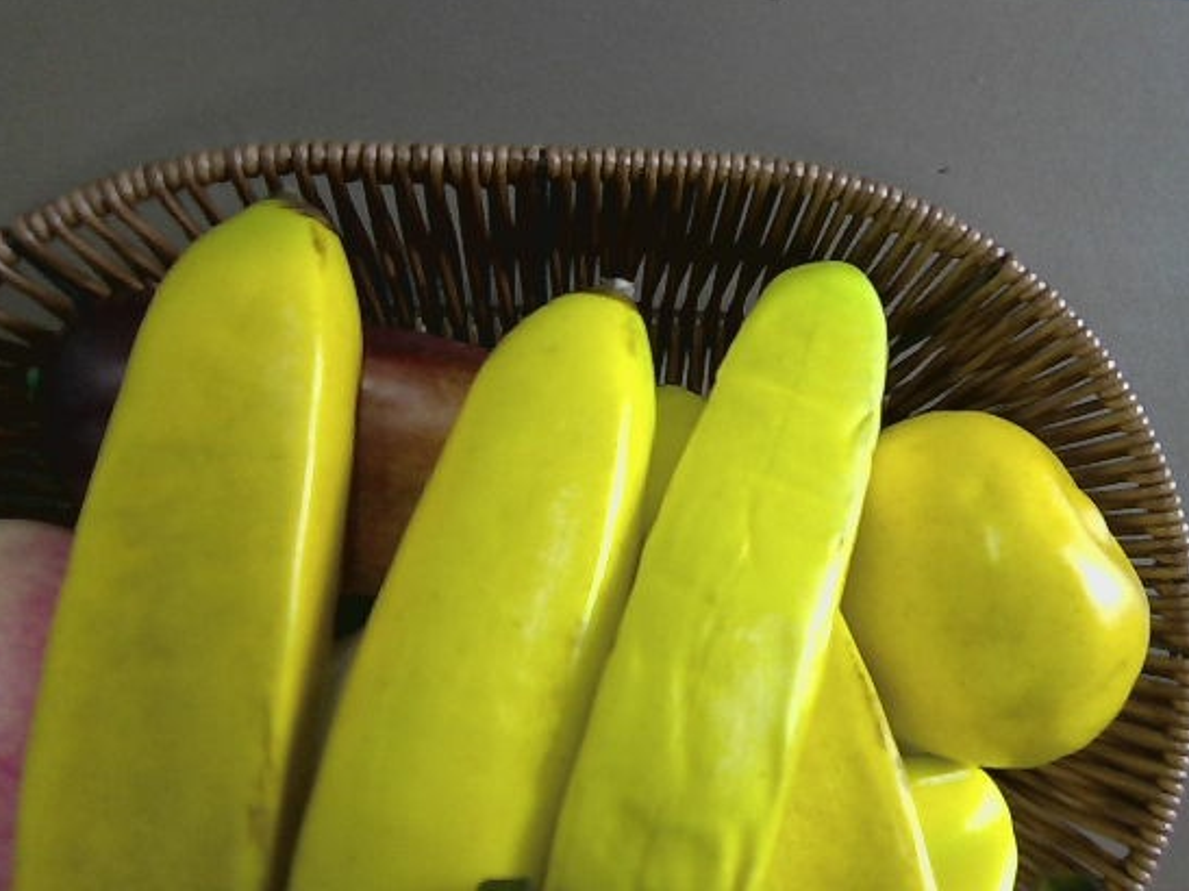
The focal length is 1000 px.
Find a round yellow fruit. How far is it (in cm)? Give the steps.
Position in the image: (998, 609)
Edge pixels: (917, 415), (1058, 754)
Size in the image = √((1058 − 917)² + (754 − 415)²) = 367 px
Real size ≈ 7.4 cm
Distance = focal length × real size / size in the image = 1000 × 7.4 / 367 = 20.2 cm
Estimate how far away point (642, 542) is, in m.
0.165
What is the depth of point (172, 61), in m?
0.248
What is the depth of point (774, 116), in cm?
26.7
